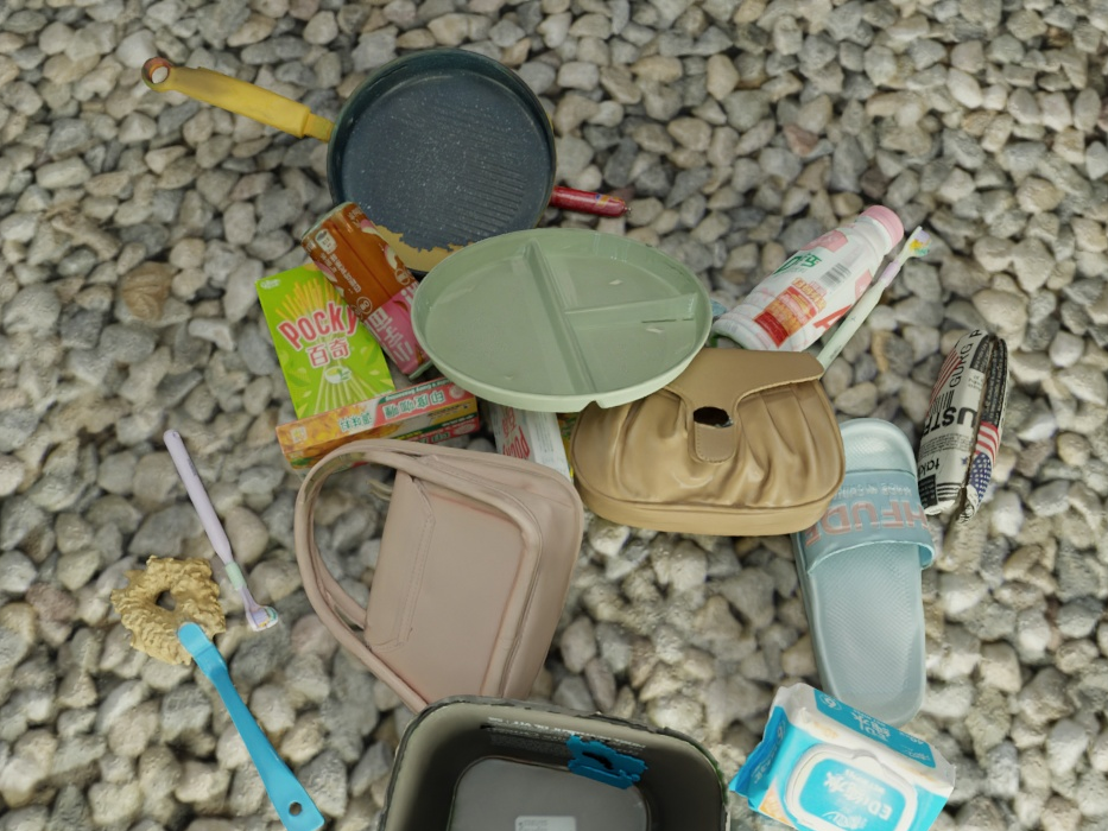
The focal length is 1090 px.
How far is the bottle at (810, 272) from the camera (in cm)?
92.4
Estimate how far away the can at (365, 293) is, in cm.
90.0
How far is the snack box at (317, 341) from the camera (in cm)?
92.7
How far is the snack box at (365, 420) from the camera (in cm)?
87.6
